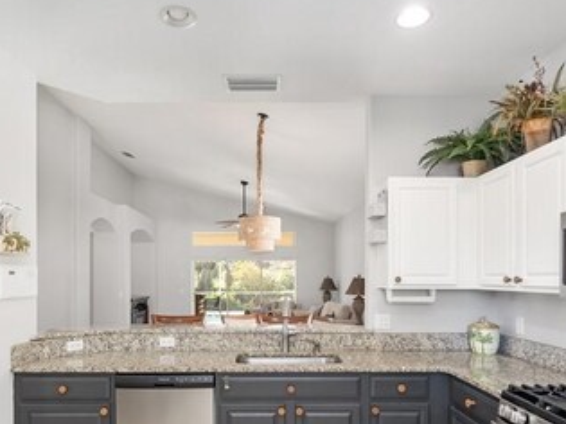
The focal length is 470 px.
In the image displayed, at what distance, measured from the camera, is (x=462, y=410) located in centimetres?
256

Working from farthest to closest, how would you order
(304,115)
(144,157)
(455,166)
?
1. (144,157)
2. (304,115)
3. (455,166)

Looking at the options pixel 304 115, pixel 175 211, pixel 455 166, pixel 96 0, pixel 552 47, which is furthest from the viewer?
pixel 175 211

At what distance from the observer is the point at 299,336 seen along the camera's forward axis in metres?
3.28

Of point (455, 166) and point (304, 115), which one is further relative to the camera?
point (304, 115)

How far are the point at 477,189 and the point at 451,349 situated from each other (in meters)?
1.14

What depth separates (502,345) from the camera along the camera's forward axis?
125 inches

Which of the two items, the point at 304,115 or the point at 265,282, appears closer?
the point at 304,115

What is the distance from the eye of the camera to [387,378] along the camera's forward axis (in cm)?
278

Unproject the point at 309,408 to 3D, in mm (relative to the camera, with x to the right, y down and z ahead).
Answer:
(162, 1197, 2734)

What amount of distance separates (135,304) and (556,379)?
747cm

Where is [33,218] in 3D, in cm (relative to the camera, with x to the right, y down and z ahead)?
(-163, 6, 305)

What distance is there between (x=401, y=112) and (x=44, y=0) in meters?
2.36

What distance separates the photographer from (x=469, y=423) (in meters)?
2.47

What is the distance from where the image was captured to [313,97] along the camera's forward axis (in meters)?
3.55

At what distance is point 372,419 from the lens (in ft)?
8.98

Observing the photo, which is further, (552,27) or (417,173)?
(417,173)

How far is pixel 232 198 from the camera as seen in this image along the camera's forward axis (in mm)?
10455

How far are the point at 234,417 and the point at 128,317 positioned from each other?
4712 millimetres

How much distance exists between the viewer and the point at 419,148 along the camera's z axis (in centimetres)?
356

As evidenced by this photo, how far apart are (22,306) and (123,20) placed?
1.81 metres

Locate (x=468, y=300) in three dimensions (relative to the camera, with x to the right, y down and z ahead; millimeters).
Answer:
(1338, 663, 3412)

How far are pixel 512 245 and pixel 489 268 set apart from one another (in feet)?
0.93
